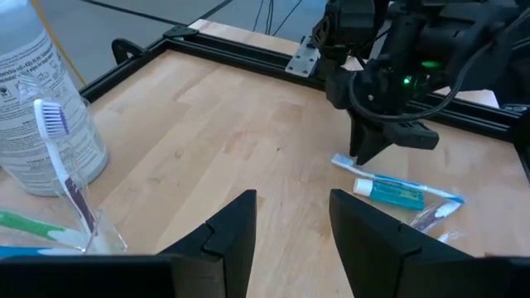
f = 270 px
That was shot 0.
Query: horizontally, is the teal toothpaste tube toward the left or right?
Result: right
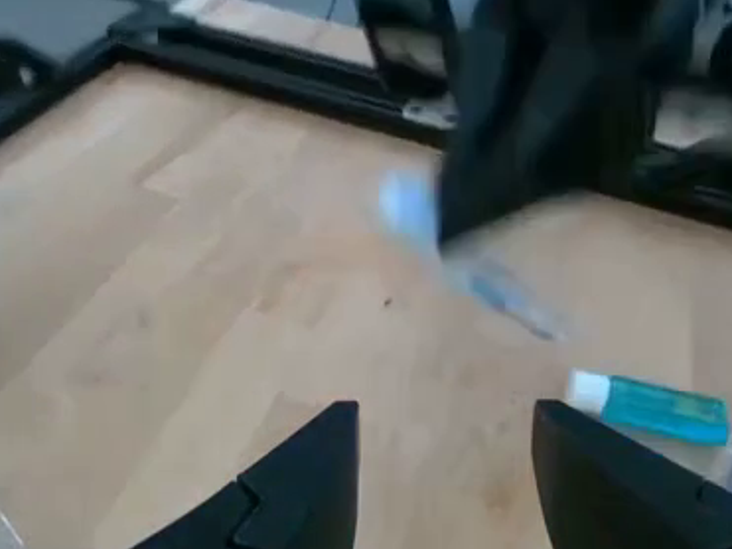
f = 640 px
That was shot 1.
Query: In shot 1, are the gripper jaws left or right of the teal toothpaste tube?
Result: left
